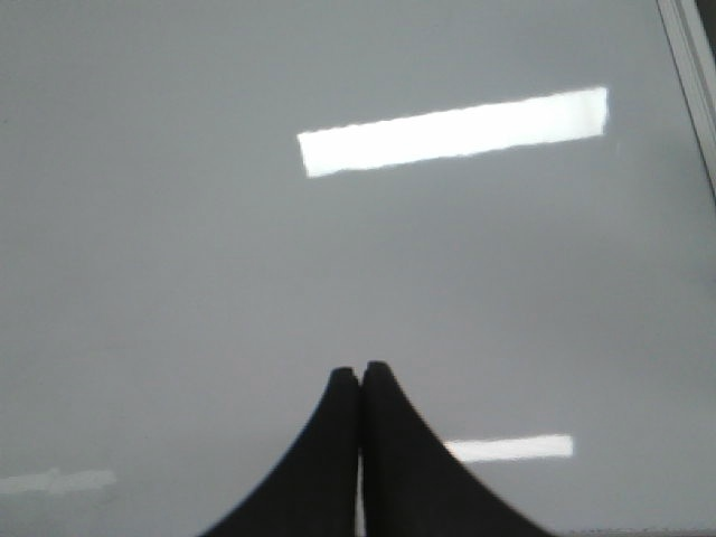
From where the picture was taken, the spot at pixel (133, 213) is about 301 mm away.
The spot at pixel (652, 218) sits 268 mm from the camera.
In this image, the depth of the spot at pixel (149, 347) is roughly 279 mm.
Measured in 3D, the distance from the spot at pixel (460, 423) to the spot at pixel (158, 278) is 170 mm.
